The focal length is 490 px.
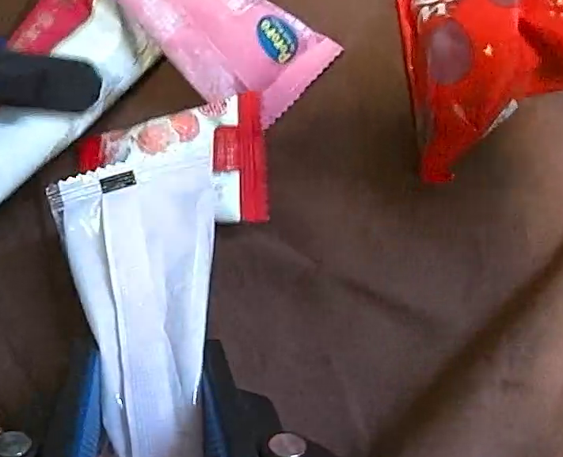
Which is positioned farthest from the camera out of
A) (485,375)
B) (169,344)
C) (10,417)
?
(10,417)

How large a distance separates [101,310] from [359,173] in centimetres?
9.0

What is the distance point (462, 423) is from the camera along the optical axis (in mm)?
123

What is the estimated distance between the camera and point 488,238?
0.454 ft

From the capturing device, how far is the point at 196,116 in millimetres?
145

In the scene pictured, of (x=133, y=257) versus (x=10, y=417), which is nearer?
(x=133, y=257)

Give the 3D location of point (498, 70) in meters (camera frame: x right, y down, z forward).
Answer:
(0.054, -0.036, 0.103)

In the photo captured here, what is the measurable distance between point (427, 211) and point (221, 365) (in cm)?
8.0

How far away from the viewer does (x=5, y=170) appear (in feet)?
0.46

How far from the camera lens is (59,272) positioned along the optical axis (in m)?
0.16

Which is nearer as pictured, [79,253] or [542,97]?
[79,253]

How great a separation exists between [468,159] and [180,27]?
0.335ft

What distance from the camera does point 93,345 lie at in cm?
10.2

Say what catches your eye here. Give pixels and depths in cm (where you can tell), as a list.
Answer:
- white packet (144, 316): 10.6 cm
- strawberry packet (192, 150)

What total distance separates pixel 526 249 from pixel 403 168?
4.7 cm

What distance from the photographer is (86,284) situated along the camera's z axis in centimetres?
10.9

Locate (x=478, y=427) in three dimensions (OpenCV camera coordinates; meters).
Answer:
(0.059, 0.054, 0.121)

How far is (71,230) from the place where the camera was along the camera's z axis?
114 millimetres
